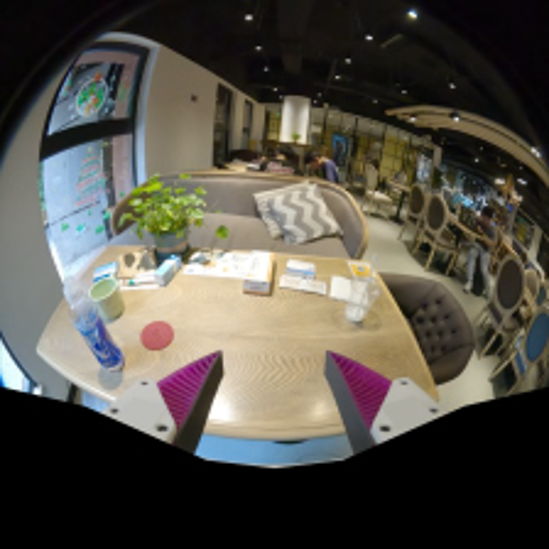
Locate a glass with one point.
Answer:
[359,297]

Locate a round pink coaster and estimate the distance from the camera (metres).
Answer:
(158, 334), 0.457 metres

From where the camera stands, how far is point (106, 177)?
1185mm

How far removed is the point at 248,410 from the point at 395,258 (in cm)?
273.1

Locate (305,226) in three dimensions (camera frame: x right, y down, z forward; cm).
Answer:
(19.2, -30.7, 137.8)

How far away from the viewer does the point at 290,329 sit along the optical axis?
0.524 meters

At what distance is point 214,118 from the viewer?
9.421 ft

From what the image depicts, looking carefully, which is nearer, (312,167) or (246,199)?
(246,199)

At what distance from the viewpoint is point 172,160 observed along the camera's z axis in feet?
6.675

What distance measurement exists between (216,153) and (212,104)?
1108 mm

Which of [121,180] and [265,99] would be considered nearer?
[121,180]

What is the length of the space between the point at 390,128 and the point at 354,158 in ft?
5.546

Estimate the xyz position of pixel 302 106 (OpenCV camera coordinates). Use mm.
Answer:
(646, -4016, 3946)

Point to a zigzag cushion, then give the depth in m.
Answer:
[295, 214], 1.380 m

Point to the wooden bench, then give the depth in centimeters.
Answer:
(258, 332), 50.8 centimeters

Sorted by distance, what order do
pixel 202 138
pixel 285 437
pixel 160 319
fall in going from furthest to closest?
pixel 202 138 > pixel 160 319 > pixel 285 437

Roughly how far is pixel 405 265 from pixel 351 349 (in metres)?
2.391

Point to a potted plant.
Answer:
(167, 216)

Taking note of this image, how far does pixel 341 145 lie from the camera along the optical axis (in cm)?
526.4

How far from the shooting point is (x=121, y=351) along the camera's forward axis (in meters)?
0.374

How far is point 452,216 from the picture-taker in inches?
93.28

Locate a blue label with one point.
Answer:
(96, 332)

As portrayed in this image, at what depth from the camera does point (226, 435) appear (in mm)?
295
